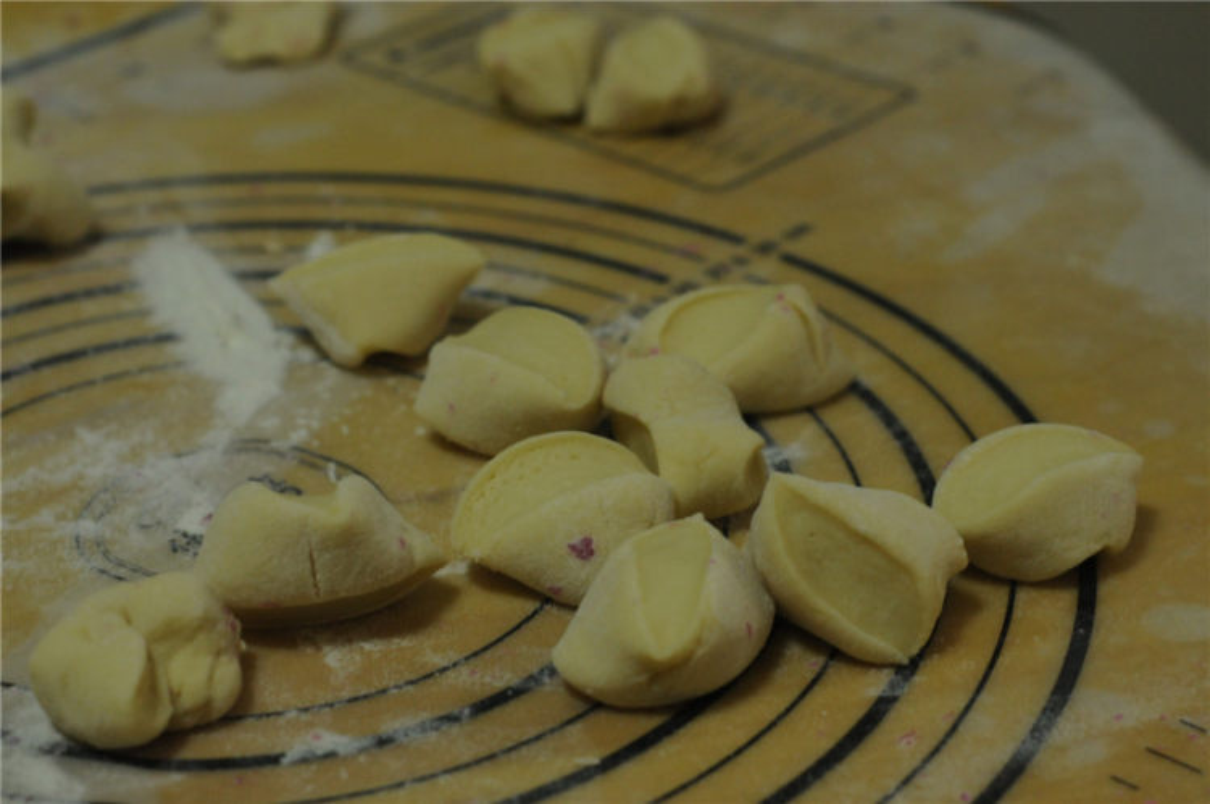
In real life, the small dough scrap near (310, 552) is about 40 millimetres long.
Looking through the camera, the small dough scrap near (310, 552) is about 380 millimetres away.
